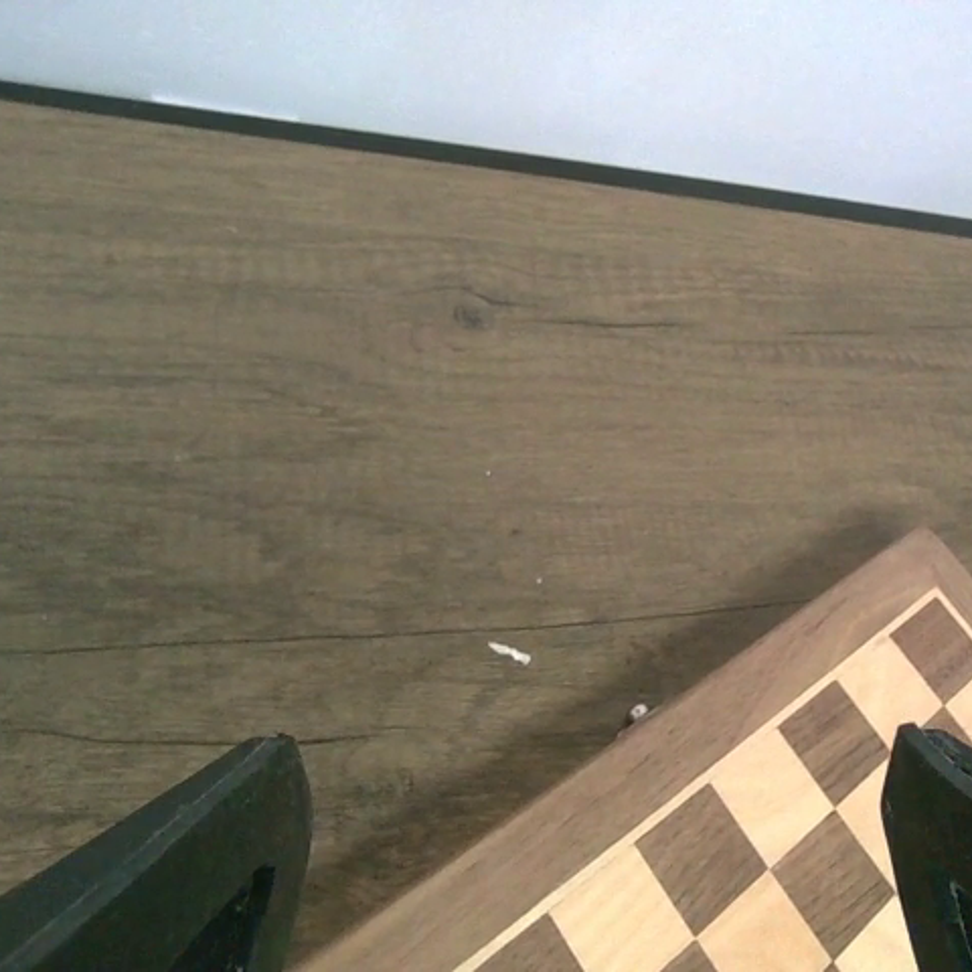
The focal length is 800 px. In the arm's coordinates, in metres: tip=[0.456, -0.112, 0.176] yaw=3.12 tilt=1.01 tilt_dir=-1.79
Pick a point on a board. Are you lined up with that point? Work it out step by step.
Board: pixel (754, 865)
Spot straight below the gripper: (447, 884)
Offset right in the picture ~ 0.090 m
Offset up in the picture ~ 0.006 m
Picture right, in the arm's axes = (cos(yaw), sin(yaw)) = (cos(3.12), sin(3.12)) = (-1.000, 0.022)
Picture up, in the arm's axes = (-sin(yaw), cos(yaw)) = (-0.022, -1.000)
Move = offset right * picture right + offset up * picture up = 0.090 * (-1.000, 0.022) + 0.006 * (-0.022, -1.000) = (-0.090, -0.004) m
Goal = tip + move = (0.456, -0.112) + (-0.090, -0.004) = (0.366, -0.116) m
Length of the move = sqrt((-0.090)**2 + (-0.004)**2) = 0.090 m
Lined up (within 0.02 m)? 0.090 >= 0.02, so no
